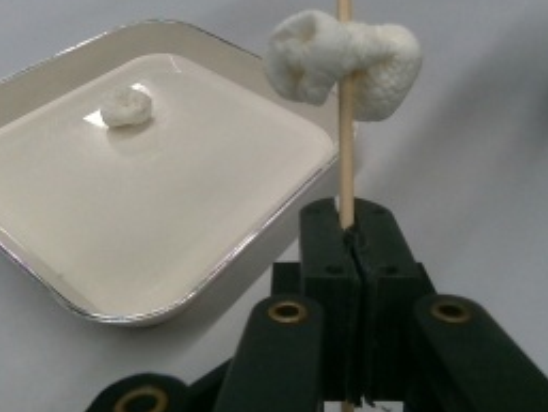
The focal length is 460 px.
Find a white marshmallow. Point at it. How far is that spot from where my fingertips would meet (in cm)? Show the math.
Where the fingertips would meet: at (336, 238), depth ≈ 11.2 cm
White marshmallow: at (126, 109), depth ≈ 21.3 cm
Forward = object depth − fingertip depth = 21.3 − 11.2 = 10.1 cm
Right of the fingertips ≈ -8.7 cm
Down from the fingertips ≈ -5.3 cm
Distance = √(forward² + right² + down²) = √(10.1² + (-8.7)² + (-5.3)²) = 14.3 cm
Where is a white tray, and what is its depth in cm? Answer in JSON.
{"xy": [133, 210], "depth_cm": 19.0}
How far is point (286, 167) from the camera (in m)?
0.213
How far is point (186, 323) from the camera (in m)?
0.161
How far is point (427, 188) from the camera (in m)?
0.213
